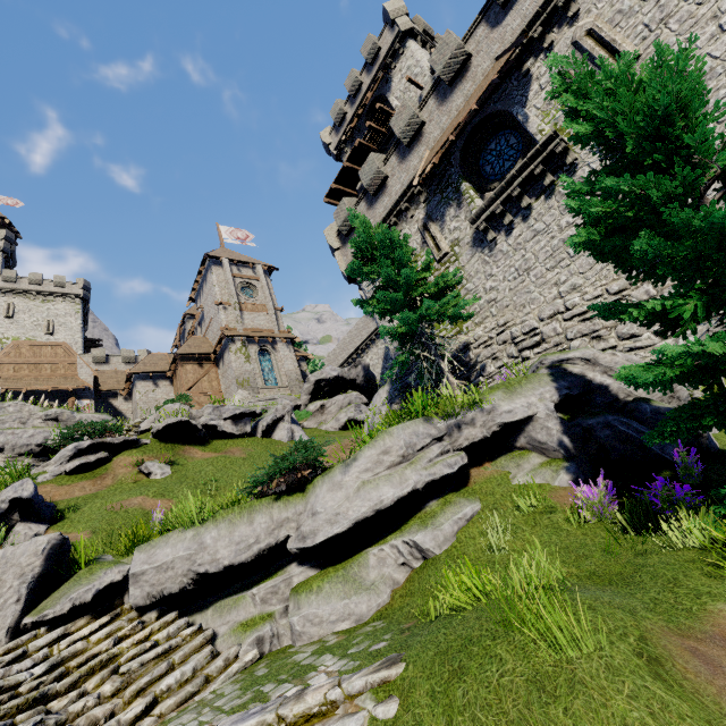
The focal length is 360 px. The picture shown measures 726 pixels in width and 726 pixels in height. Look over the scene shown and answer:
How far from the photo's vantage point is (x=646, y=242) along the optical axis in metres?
3.74

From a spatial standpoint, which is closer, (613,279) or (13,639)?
(13,639)

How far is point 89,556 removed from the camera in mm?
8734

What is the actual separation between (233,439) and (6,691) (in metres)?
13.3

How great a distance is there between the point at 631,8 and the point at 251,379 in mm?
28103

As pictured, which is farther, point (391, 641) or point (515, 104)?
point (515, 104)

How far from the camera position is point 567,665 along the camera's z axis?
2730mm

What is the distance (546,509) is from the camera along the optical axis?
20.7 feet

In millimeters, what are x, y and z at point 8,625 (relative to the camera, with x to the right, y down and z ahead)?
(-6264, 4640, 6414)

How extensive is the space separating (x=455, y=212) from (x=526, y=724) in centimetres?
1723

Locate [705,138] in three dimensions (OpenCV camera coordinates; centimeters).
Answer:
(395, -259, 419)

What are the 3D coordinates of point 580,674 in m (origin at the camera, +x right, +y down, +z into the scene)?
(1.59, 2.28, 2.65)

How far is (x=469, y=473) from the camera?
810 cm

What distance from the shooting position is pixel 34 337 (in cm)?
4603

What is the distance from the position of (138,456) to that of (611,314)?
16461mm

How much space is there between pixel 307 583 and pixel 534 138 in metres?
16.2

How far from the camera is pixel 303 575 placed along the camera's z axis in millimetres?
7074

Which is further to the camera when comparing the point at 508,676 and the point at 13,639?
the point at 13,639

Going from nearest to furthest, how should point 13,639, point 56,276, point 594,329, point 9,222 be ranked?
point 13,639, point 594,329, point 56,276, point 9,222

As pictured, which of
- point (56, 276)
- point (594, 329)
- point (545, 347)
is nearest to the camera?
point (594, 329)

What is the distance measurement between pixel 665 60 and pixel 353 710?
822cm

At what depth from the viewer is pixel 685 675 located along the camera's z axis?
2.60 m

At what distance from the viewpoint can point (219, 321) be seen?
3203cm
